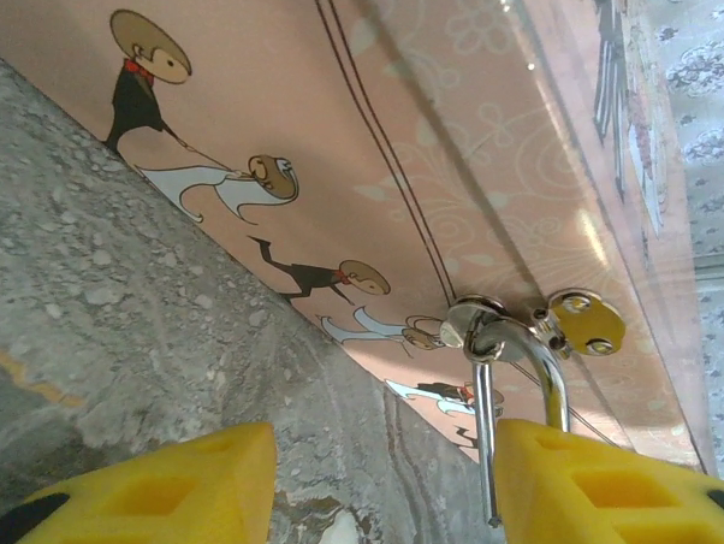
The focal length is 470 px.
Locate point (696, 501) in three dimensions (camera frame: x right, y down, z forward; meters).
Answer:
(0.043, 0.030, 0.060)

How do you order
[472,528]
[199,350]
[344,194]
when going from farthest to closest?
1. [472,528]
2. [199,350]
3. [344,194]

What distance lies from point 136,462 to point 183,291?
0.04 metres

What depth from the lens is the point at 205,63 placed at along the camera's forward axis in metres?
0.07

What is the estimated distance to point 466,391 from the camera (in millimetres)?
147

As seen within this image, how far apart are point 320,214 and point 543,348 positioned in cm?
5.1

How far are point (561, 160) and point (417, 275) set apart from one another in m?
0.04

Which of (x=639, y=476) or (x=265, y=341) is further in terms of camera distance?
(x=265, y=341)

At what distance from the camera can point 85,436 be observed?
91mm

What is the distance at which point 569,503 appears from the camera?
6.0 centimetres

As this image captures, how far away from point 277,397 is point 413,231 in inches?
2.66

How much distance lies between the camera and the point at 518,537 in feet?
0.26

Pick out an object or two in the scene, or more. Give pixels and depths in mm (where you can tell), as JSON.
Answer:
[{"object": "pink picture box", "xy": [384, 124], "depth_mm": 70}, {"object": "metal hasp ring", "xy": [473, 317]}, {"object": "shackle", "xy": [551, 377], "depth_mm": 92}]

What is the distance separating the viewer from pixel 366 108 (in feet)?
0.22

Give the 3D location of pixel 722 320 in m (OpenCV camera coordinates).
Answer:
(0.511, 0.069, 0.656)

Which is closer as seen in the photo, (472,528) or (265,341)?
(265,341)

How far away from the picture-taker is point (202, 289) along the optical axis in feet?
0.38

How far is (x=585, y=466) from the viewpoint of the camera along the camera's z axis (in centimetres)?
7.0
